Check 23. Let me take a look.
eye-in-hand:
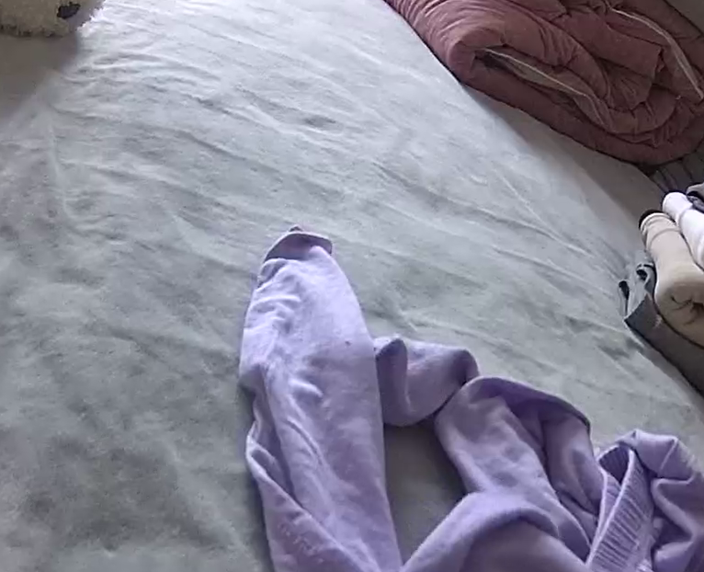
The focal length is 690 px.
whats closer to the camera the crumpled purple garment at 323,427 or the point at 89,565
point at 89,565
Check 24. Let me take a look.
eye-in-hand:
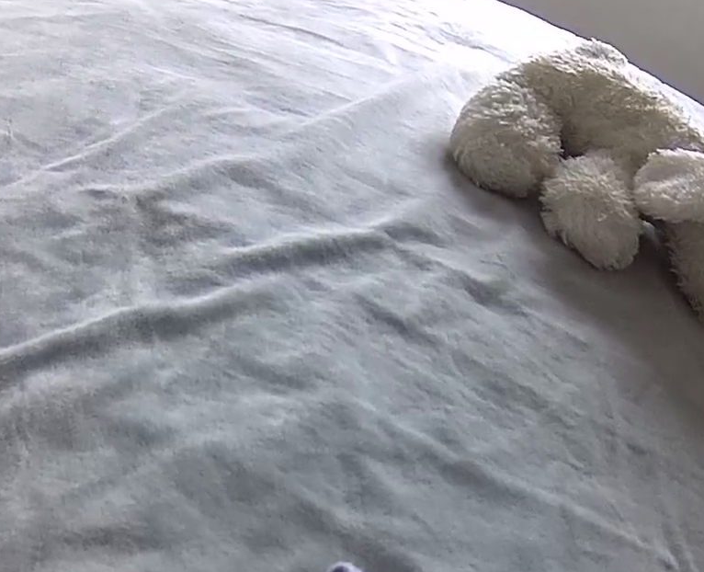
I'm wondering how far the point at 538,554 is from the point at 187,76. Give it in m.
0.392
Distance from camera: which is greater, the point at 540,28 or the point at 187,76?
point at 540,28
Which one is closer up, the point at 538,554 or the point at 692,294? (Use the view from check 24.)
point at 538,554
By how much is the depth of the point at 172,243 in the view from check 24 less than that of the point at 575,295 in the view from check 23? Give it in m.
0.218
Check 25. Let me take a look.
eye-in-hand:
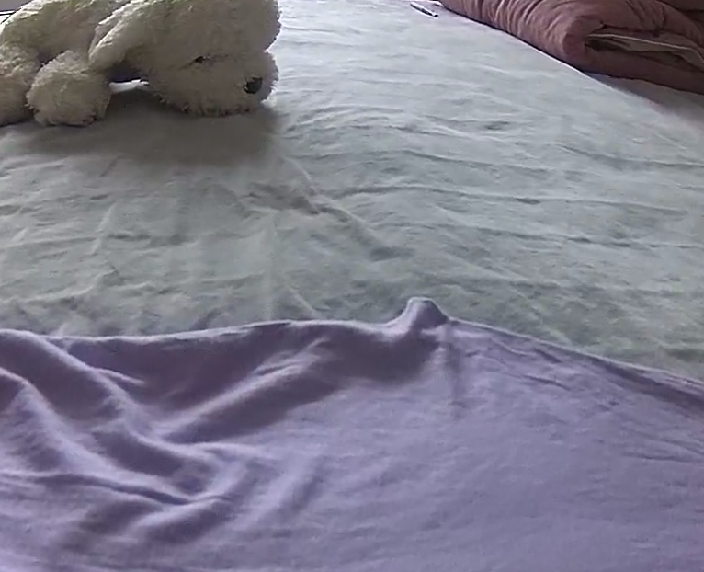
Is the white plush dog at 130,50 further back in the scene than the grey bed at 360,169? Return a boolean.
True
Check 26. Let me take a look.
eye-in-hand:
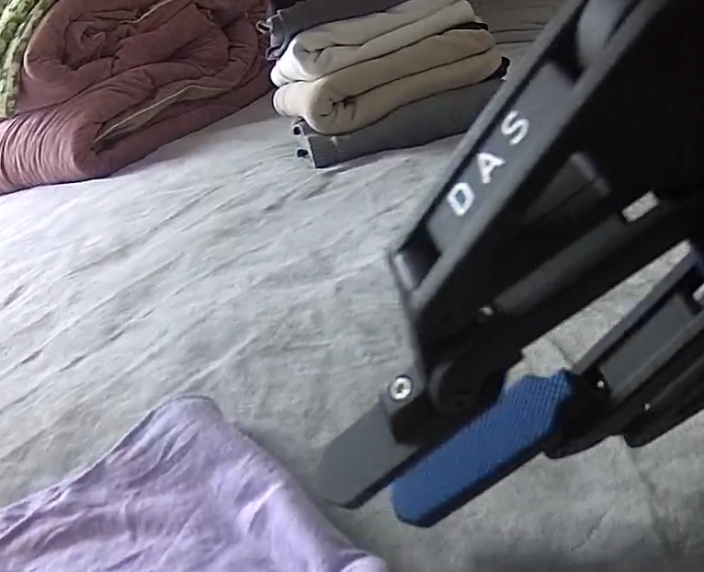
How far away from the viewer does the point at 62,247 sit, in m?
0.646
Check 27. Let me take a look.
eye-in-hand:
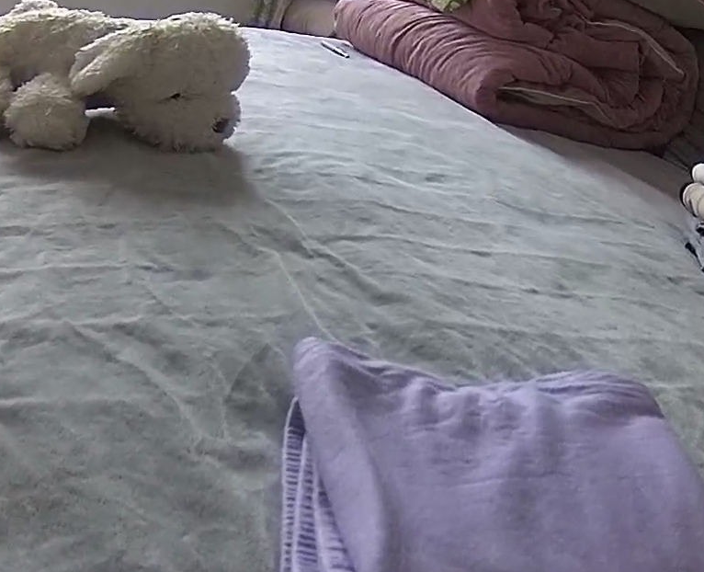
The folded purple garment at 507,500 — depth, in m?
0.225
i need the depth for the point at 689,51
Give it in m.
1.200
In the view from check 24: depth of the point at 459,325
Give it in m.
0.314
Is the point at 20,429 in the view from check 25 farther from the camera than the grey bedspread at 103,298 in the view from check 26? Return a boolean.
False
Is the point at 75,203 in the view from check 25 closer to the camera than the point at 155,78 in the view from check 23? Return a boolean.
True
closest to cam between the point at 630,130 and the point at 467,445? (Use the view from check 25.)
point at 467,445
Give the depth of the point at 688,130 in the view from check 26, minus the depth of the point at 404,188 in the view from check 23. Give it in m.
-0.414
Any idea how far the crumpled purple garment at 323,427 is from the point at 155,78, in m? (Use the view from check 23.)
0.309
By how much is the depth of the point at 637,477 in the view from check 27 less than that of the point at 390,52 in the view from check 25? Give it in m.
0.607
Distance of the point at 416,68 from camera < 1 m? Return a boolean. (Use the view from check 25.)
True
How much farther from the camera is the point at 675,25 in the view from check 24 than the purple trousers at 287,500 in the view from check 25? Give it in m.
1.886
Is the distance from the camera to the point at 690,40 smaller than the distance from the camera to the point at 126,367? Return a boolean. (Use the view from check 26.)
True
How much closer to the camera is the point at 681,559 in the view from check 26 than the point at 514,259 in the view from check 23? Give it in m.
0.356
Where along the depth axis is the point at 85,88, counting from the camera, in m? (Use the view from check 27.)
0.510
